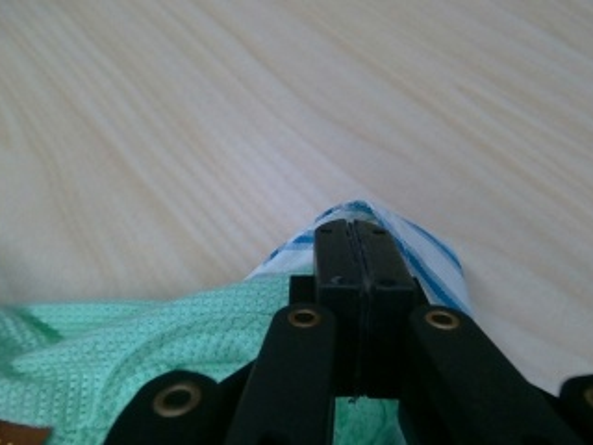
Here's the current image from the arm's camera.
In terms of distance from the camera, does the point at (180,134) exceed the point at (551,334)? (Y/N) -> Y.
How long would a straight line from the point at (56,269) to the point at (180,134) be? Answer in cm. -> Around 7.2 cm.
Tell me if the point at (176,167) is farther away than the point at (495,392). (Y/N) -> Y.
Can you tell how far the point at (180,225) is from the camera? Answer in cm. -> Around 15.7 cm.
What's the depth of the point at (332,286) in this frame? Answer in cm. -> Around 7.4 cm.
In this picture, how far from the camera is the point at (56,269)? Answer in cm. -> Around 15.1 cm.
